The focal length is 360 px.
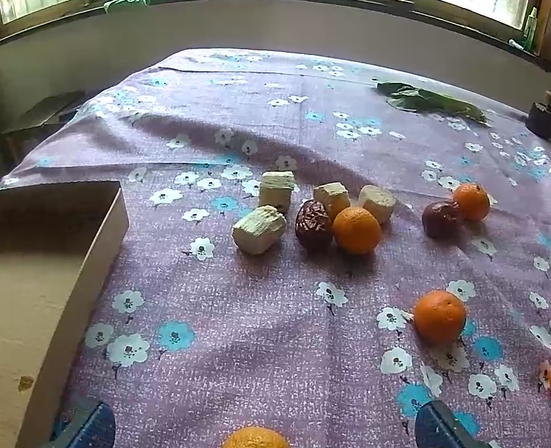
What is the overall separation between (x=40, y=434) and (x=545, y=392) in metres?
0.310

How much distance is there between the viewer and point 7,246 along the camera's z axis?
0.772 feet

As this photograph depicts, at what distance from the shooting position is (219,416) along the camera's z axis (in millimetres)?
161

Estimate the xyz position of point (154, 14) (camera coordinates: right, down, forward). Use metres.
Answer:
(-0.454, -0.855, 1.177)

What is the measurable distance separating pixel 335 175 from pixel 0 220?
0.310 metres

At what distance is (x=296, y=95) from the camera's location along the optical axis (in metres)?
0.498

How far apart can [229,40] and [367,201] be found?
47.57 inches

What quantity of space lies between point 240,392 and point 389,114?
42.7 cm

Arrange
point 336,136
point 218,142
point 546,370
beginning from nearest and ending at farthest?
point 546,370, point 218,142, point 336,136

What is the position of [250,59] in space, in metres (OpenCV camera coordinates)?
(-0.045, -0.326, 0.645)

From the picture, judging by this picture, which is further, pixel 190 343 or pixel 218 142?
pixel 218 142

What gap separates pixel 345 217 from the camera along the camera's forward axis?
0.795 feet

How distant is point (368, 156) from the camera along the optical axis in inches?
14.48

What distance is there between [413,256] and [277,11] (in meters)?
1.195

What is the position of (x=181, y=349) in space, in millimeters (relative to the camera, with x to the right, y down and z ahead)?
(-54, 71, 189)

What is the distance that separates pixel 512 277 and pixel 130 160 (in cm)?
37.6

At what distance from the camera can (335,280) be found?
0.234 m

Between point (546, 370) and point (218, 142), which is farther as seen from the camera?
point (218, 142)

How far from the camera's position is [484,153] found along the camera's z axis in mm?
420

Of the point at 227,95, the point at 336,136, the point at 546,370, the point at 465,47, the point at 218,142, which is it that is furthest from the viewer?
the point at 465,47

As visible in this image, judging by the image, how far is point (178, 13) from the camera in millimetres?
1175

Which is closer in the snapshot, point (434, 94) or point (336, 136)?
point (336, 136)

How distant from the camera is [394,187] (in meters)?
0.325
